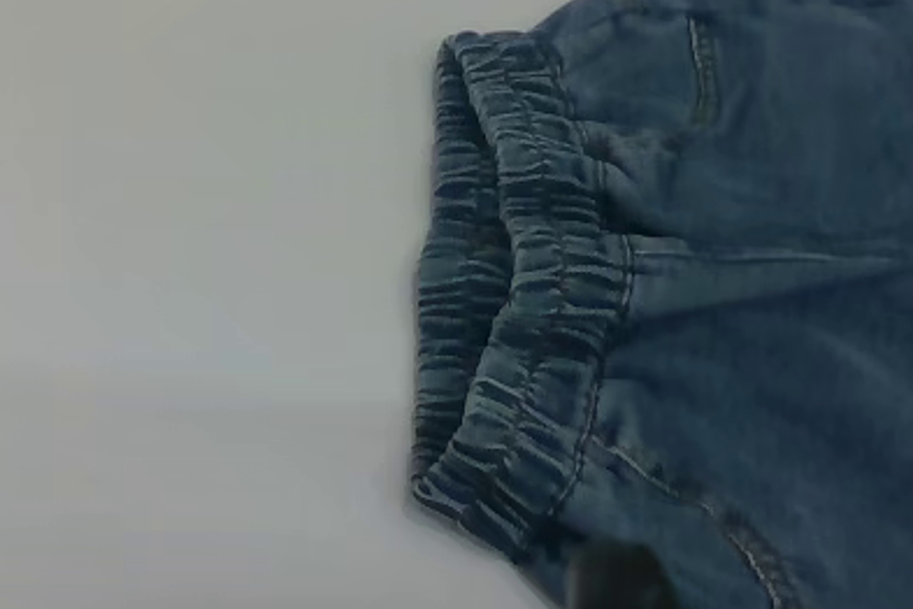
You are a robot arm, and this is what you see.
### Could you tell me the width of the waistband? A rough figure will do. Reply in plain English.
Best guess: 76 mm.

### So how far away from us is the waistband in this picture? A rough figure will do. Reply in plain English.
Roughly 502 mm from the viewpoint.

